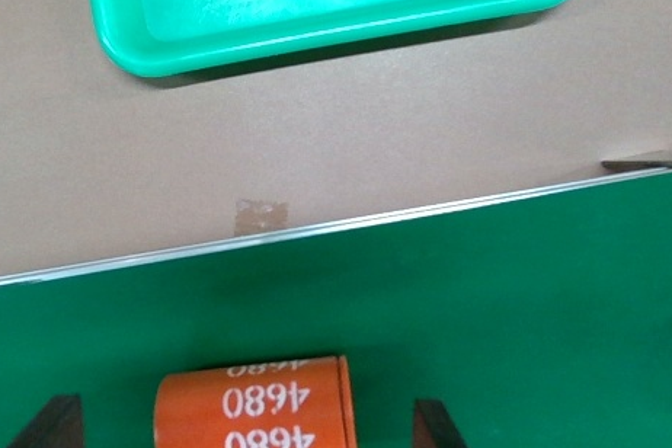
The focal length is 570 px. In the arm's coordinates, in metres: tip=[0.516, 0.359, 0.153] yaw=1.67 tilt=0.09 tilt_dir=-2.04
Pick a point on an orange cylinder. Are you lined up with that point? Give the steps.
Orange cylinder: pixel (256, 419)
Spot straight below the gripper: (279, 326)
Error right in the picture ≈ -0.007 m
Error up in the picture ≈ -0.027 m
Picture right, in the arm's axes = (cos(yaw), sin(yaw)) = (cos(1.67), sin(1.67)) = (-0.099, 0.995)
Picture up, in the arm's axes = (-sin(yaw), cos(yaw)) = (-0.995, -0.099)
Move = error right * picture right + error up * picture up = -0.007 * (-0.099, 0.995) + (-0.027) * (-0.995, -0.099) = (0.028, -0.004) m
New position = tip + move = (0.516, 0.359) + (0.028, -0.004) = (0.544, 0.355) m
Distance to move = sqrt(0.028^2 + (-0.004)^2) = 0.028 m
Lined up (within 0.02 m)? 0.028 >= 0.02, so no
